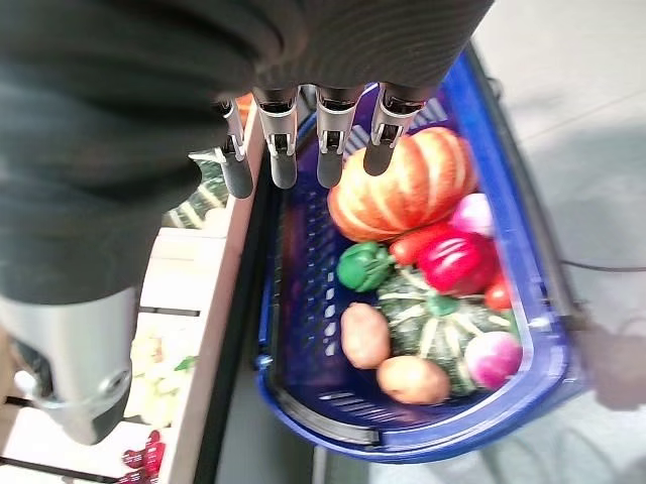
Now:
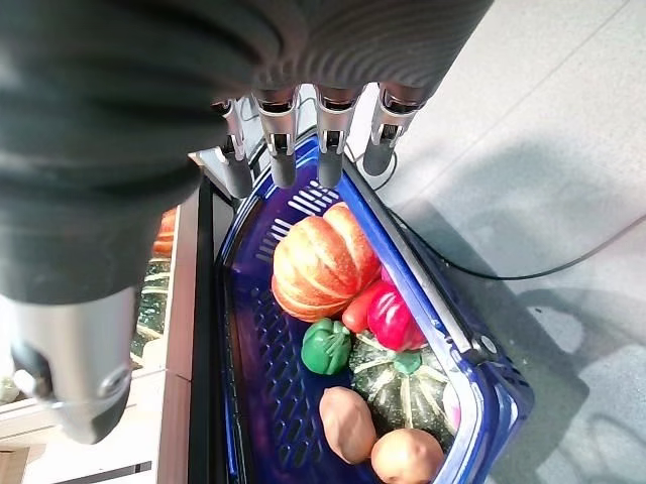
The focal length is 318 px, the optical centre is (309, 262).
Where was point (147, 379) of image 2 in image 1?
[207, 241]
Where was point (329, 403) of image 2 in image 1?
[352, 315]
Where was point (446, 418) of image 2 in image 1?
[462, 362]
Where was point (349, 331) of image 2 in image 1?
[395, 261]
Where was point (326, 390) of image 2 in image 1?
[353, 304]
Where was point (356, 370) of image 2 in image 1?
[385, 296]
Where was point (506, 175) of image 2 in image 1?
[619, 156]
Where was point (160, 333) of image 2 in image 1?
[223, 204]
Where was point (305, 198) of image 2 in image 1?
hidden
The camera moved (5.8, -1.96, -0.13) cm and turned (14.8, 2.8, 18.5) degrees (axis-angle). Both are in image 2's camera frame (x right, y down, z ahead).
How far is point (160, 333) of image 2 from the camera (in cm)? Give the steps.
Same point in image 1: (223, 204)
Lens distortion: small
With the camera's turn undone = (223, 204) rotated by (-14.8, -2.8, -18.5) degrees = (206, 318)
Shift in x = 206 - 160 = 46 px
Pixels from centre = 206 - 309 = -103 px
Depth = (focal length * move right - pixels from centre * move ahead) / shift = (318 * 5.8 - (-103) * (-0.13)) / 46 = (1844.4 - 13.39) / 46 = 1831.01 / 46 = 39.8 cm
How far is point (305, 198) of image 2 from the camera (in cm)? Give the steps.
Same point in image 1: hidden, so can't triangulate
Depth by eye: about 53.9 cm
